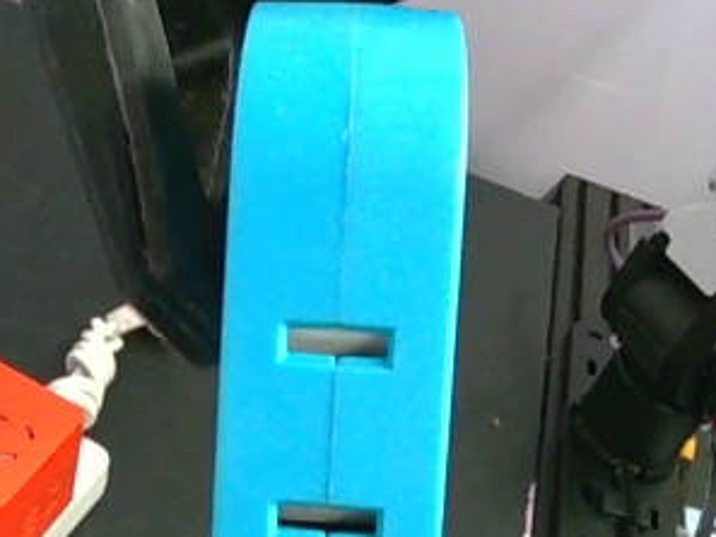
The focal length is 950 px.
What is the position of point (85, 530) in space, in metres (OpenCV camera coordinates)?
(-0.128, 0.123, 0.435)

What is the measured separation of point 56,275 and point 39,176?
0.324ft

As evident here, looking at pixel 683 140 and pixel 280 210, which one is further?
pixel 683 140

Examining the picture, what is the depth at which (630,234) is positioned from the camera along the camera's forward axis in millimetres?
793

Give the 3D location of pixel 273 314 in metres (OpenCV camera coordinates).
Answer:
(-0.006, 0.003, 0.072)

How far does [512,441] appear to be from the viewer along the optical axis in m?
0.570

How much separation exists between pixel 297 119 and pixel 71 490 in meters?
0.365

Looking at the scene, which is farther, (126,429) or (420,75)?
(126,429)

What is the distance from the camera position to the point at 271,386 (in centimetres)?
7.2

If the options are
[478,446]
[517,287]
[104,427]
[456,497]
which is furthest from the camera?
[517,287]

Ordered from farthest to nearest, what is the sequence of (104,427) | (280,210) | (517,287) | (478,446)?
1. (517,287)
2. (478,446)
3. (104,427)
4. (280,210)

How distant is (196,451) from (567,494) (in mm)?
209

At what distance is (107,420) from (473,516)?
0.203 m

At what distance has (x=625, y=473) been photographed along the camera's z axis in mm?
555

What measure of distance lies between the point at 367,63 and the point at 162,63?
2.8 centimetres

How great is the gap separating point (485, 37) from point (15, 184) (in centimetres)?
39.1

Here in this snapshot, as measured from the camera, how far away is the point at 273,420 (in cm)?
7.2

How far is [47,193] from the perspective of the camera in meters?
0.610

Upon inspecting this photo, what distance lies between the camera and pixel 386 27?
0.074 m

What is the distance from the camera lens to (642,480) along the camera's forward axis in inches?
21.92

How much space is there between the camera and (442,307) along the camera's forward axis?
7.3 cm

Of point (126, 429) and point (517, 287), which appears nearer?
point (126, 429)

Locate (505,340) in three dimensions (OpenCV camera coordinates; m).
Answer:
(0.098, 0.048, 0.640)
